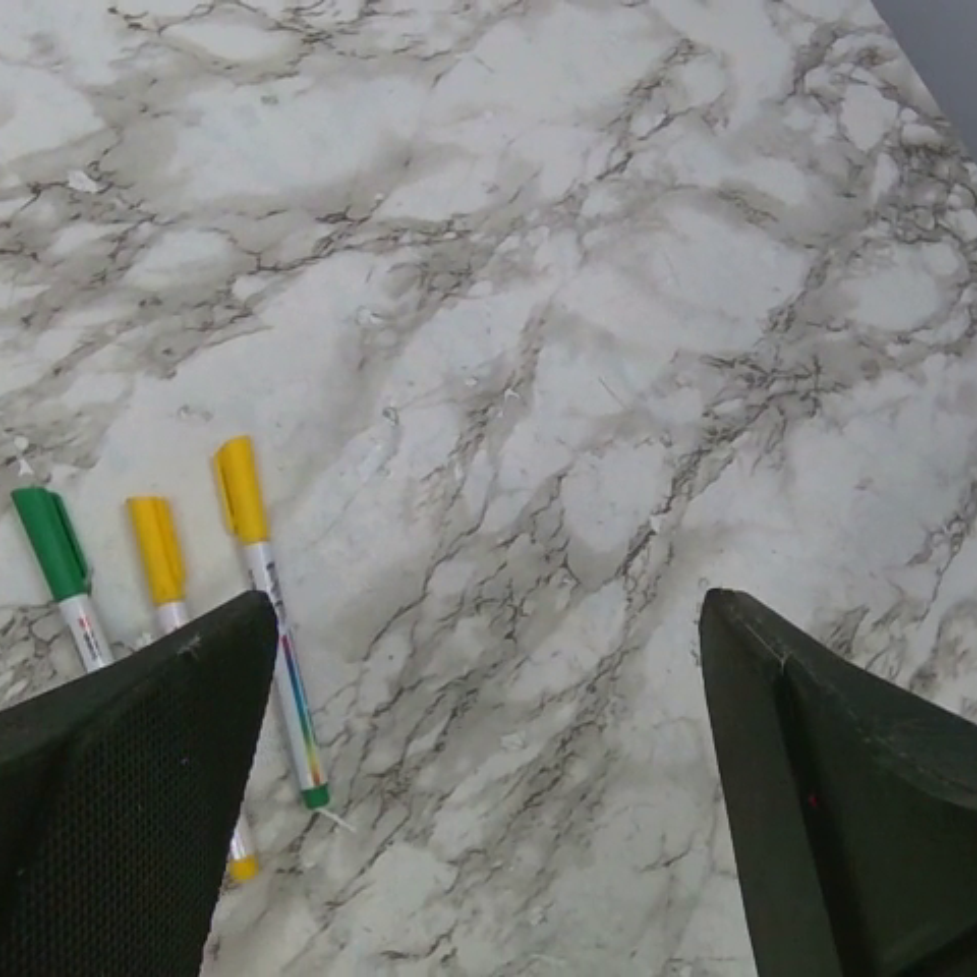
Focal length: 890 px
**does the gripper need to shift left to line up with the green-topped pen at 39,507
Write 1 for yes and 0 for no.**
1

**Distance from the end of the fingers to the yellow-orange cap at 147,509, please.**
21.4 centimetres

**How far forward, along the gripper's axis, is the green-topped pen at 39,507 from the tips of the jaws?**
11.3 centimetres

